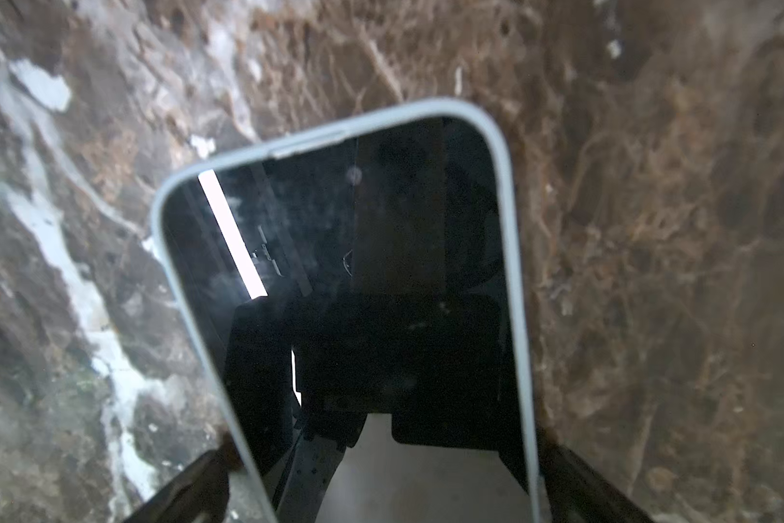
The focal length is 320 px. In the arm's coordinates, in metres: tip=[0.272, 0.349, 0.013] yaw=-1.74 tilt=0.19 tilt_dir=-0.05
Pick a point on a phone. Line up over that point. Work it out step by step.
Phone: at (335, 239)
Where the gripper would land: (382, 459)
Gap right in the picture: about -0.011 m
Gap up in the picture: about 0.061 m
Picture right, in the arm's axes = (cos(yaw), sin(yaw)) = (cos(-1.74), sin(-1.74)) = (-0.168, -0.986)
Picture up, in the arm's axes = (-sin(yaw), cos(yaw)) = (0.986, -0.168)
Move = gap right * picture right + gap up * picture up = -0.011 * (-0.168, -0.986) + 0.061 * (0.986, -0.168) = (0.062, 0.001) m
Target = tip + move = (0.272, 0.349) + (0.062, 0.001) = (0.334, 0.350) m
Length of the move = sqrt(0.062^2 + 0.001^2) = 0.062 m
Already lined up (within 0.02 m)? 0.062 >= 0.02, so no
